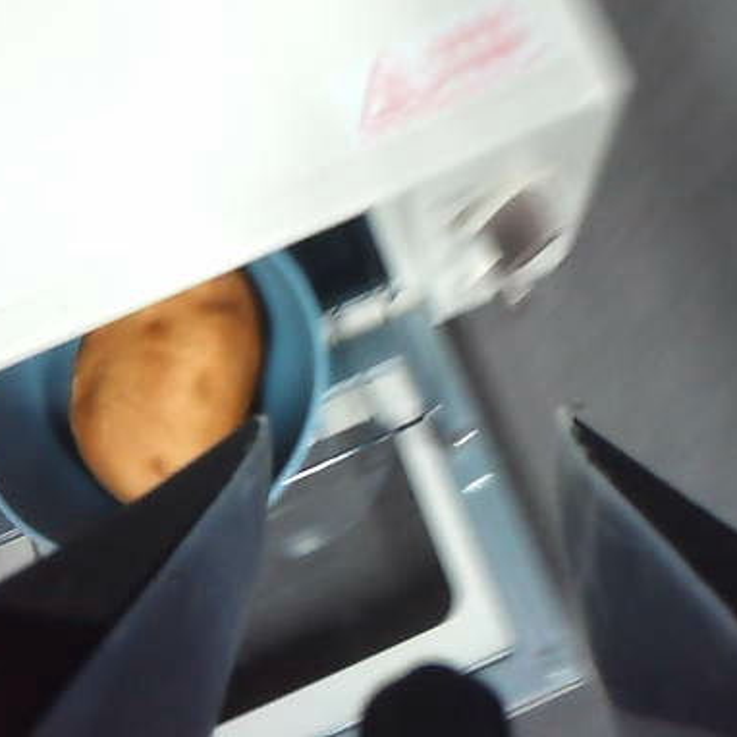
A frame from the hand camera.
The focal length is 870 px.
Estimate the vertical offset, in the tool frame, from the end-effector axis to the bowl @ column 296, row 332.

Move 50 millimetres down.

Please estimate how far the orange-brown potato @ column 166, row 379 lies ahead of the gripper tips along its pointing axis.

129 millimetres along the approach axis.

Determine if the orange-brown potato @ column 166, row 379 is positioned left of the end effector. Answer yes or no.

Yes

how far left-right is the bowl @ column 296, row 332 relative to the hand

I'd say 41 millimetres left.

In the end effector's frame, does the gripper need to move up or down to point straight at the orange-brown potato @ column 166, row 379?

It's down in the gripper's frame.

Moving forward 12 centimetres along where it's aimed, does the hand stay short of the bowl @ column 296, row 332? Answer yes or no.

Yes

